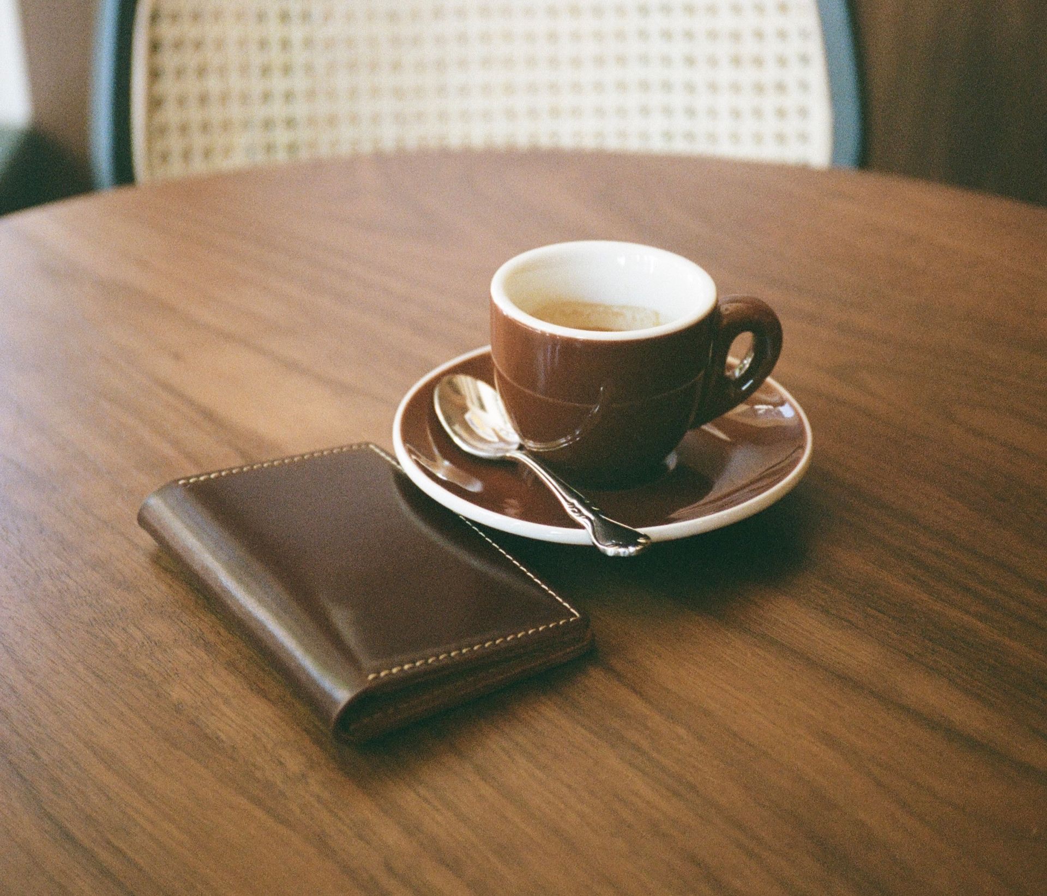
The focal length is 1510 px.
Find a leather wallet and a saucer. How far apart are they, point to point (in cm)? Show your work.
Leather wallet: pixel (361, 585), depth ≈ 39.0 cm
Saucer: pixel (656, 506), depth ≈ 42.5 cm
Difference across the image ≈ 8.2 cm
Depth difference = 42.5 − 39.0 = 3.5 cm
Straight-line distance = √(difference across the image² + depth difference²) = √(8.2² + 3.5²) = 8.9 cm
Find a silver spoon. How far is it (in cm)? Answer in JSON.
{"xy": [504, 443], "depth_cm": 45.0}
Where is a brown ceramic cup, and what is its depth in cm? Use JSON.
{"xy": [619, 368], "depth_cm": 41.0}
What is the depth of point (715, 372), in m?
0.439
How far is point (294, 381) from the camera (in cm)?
51.2
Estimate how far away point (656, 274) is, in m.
0.452
